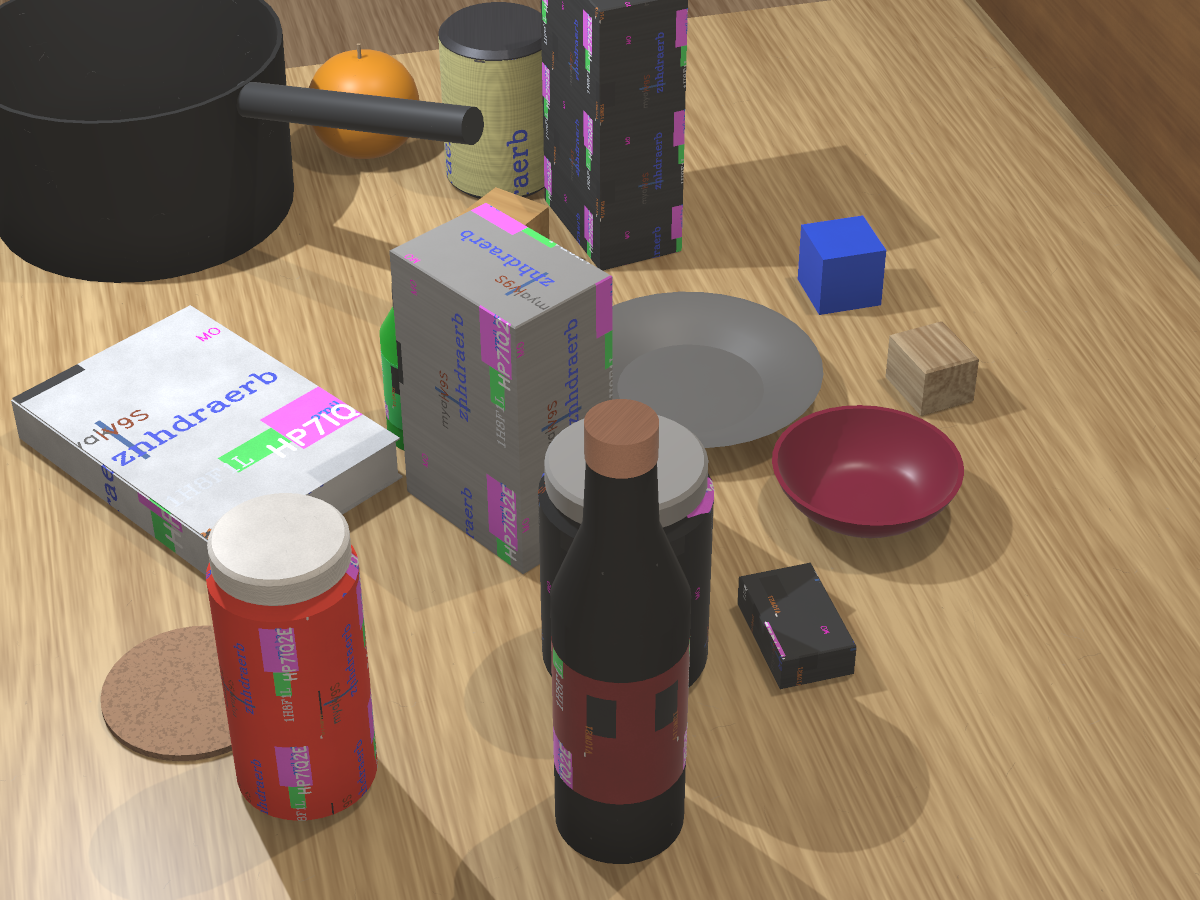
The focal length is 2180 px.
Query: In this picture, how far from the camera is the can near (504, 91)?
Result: 1374 millimeters
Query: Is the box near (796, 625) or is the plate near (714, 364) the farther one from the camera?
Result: The plate
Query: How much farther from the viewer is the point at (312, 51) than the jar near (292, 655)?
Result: 1980 millimeters
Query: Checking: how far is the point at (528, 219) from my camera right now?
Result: 1336 millimeters
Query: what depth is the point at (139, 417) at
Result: 1203 millimeters
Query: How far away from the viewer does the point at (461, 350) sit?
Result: 1088 millimeters
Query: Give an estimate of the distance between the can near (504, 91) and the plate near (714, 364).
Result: 236 millimeters
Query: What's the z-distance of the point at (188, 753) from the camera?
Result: 1037 millimeters
